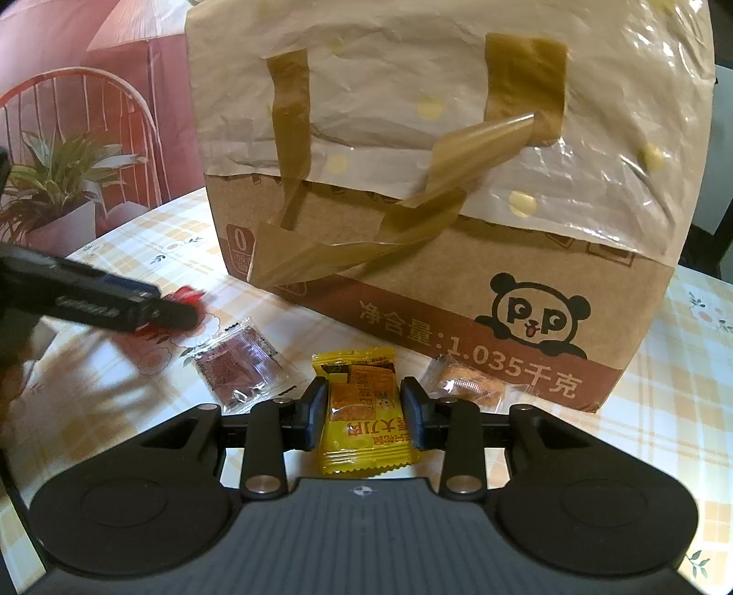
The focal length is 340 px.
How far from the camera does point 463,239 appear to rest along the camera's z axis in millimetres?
138

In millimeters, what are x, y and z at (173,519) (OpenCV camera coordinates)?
(-31, 36, 42)

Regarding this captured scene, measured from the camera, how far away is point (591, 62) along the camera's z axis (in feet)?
0.231

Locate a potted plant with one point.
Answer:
(55, 183)

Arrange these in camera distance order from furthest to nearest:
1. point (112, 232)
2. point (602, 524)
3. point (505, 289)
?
point (112, 232) → point (505, 289) → point (602, 524)

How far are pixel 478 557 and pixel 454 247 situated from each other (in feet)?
0.405

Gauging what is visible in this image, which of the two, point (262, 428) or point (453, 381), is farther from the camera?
point (453, 381)

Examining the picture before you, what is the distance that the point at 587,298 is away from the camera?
0.117m

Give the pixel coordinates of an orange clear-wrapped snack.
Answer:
(467, 385)

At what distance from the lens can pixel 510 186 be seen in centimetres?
10.9

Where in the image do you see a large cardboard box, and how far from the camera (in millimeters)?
(458, 284), 151 millimeters

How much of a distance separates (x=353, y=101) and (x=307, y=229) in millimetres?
77

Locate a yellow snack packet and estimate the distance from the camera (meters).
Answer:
(364, 412), 0.131 meters

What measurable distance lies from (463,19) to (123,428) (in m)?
0.250

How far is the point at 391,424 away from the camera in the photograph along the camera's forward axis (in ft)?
0.415

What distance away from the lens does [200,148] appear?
209mm

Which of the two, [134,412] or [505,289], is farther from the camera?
[134,412]

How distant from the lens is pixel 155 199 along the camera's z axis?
0.519 metres

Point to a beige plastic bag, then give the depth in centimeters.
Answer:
[412,92], 11.3 centimeters

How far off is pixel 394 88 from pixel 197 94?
15.1cm

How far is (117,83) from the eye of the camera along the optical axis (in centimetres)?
36.0

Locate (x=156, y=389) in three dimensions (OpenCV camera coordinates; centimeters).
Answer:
(-12.3, 5.2, 17.4)

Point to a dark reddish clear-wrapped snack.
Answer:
(241,366)
